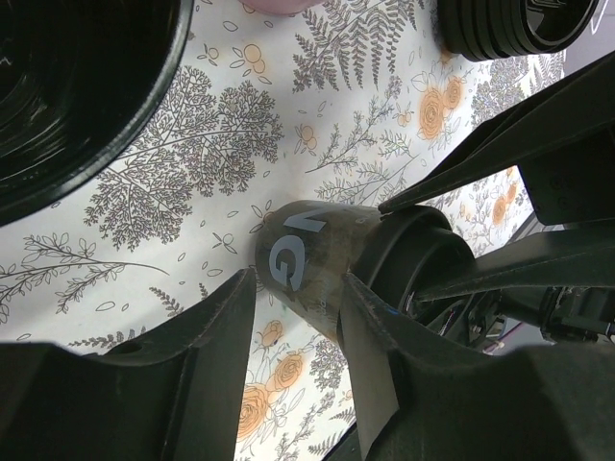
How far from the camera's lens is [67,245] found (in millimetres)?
167

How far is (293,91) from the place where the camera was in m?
0.232

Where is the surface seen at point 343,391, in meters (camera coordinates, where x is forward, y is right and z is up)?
(0.333, 0.039, -0.140)

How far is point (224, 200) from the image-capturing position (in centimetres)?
21.5

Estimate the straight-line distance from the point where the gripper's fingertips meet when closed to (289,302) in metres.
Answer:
0.056

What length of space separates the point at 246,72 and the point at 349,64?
0.282 feet

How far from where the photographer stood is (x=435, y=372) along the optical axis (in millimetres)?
46

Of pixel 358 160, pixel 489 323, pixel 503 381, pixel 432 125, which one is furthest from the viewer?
pixel 489 323

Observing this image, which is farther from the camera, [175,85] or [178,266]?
[178,266]

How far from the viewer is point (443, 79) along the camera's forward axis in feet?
1.118

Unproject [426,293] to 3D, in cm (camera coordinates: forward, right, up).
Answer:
(16.4, 5.5, -2.6)

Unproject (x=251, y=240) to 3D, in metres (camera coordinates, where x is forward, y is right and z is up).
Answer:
(0.233, -0.030, -0.004)

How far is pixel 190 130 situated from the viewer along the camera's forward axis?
19.3 centimetres

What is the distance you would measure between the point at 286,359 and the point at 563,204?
0.198 metres

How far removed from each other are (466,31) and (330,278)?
0.828ft

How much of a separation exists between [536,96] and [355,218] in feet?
0.306

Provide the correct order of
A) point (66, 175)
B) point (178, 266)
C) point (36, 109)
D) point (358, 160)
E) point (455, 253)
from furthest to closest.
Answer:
point (358, 160) → point (178, 266) → point (455, 253) → point (36, 109) → point (66, 175)

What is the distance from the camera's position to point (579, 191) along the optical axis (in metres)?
0.163

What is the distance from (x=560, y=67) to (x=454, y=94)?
315 millimetres

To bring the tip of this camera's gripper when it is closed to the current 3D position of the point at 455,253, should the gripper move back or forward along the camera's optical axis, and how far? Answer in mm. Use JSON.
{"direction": "forward", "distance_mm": 27}

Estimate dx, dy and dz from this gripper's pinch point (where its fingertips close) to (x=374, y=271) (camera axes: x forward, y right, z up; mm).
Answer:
(2, 31, 3)

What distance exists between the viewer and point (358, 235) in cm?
16.7

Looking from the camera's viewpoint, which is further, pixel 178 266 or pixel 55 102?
pixel 178 266

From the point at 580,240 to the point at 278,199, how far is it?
158mm

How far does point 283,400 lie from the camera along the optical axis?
0.282m

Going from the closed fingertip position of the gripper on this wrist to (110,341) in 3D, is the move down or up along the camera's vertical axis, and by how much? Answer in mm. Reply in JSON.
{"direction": "down", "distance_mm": 36}

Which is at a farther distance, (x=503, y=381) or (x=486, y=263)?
(x=486, y=263)
